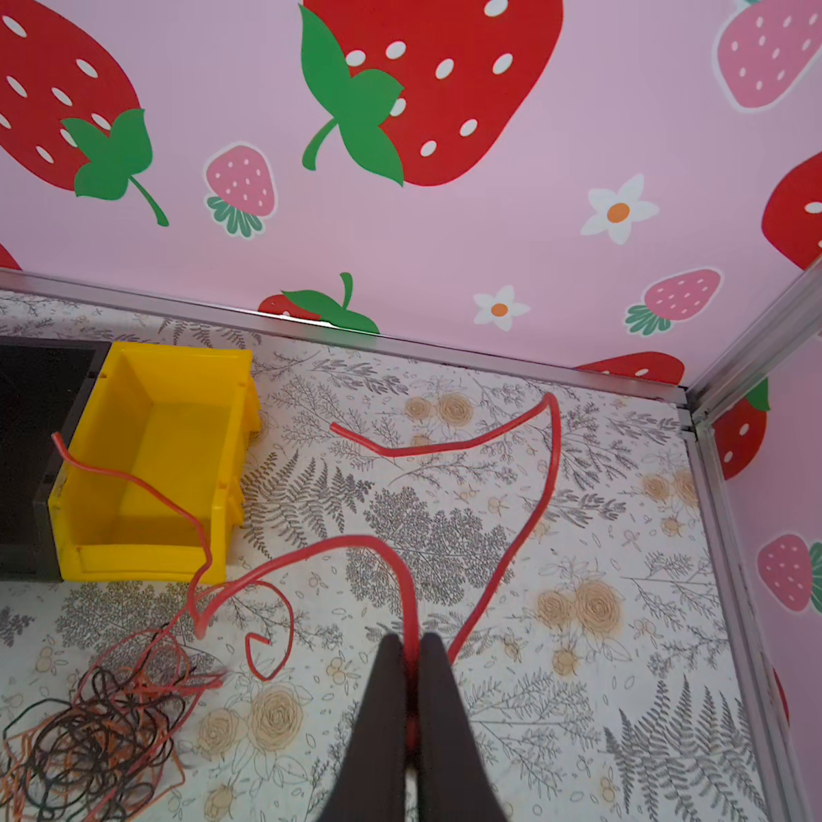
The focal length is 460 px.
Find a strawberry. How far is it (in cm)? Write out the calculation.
Location: (458, 53)
Edges: (312, 93), (528, 93)
Size in the image = 528 - 312 = 216 px
Real size ≈ 16.8 cm
Depth = focal length × real size / size in the image = 460 × 16.8 / 216 = 35.8 cm
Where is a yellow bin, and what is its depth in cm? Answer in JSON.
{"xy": [170, 418], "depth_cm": 45.6}
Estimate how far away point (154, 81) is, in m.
0.373
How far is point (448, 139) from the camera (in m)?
0.379
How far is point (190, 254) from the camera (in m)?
0.508
